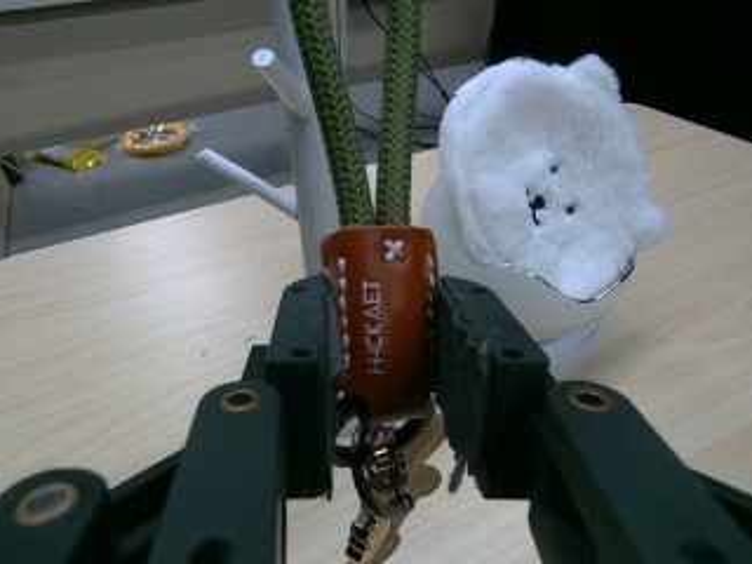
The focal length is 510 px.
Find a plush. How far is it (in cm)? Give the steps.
Location: (555, 212)
Endpoints: (499, 64), (585, 300)
Size in pixels = sqrt((585 - 499)**2 + (300 - 64)**2) = 251 px
True size ~ 14.3 cm
Distance = focal length * true size / size in pixels = 510 * 14.3 / 251 = 29.1 cm
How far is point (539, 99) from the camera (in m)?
0.285
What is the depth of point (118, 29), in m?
1.267
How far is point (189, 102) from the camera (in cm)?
143.5
